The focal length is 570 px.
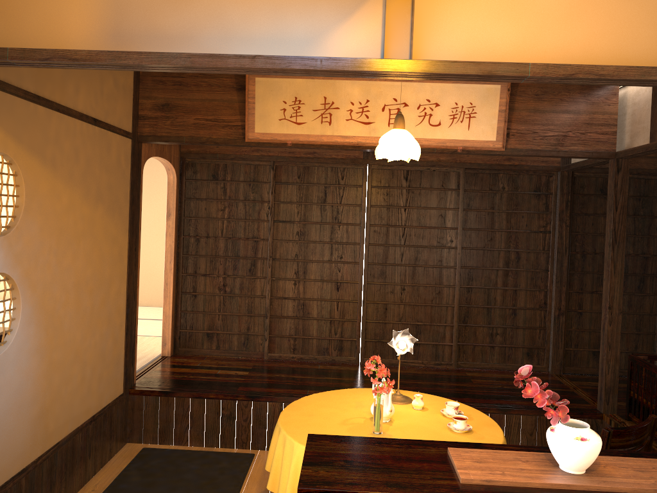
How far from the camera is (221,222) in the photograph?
19.0ft

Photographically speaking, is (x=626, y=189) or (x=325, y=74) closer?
(x=325, y=74)

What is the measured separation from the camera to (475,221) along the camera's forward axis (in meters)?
5.70

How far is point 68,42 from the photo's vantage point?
7.53 feet

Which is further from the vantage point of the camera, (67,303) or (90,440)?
(90,440)

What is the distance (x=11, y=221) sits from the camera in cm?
299

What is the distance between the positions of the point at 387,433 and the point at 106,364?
86.7 inches

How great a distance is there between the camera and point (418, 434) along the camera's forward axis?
317 centimetres

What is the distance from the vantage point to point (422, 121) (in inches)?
175

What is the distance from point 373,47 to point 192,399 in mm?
3383

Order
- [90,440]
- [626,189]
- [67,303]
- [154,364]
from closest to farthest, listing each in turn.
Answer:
[67,303], [90,440], [626,189], [154,364]

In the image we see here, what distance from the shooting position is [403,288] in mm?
5690

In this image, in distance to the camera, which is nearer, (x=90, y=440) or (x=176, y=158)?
(x=90, y=440)

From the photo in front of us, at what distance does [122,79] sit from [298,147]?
140 cm

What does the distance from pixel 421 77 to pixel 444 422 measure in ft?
6.96

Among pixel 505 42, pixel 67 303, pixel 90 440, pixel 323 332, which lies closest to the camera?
pixel 505 42

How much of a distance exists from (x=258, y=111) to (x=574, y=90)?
8.12 feet

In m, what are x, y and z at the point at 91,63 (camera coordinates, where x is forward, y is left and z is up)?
(2.21, 0.92, 0.64)

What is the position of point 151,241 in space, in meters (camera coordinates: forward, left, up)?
(8.70, 2.71, -0.18)

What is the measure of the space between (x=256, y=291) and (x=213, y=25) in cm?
381

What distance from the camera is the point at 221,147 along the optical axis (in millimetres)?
5715

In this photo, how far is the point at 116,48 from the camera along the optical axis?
229cm

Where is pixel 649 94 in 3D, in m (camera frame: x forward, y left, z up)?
(4.15, -2.34, 0.99)
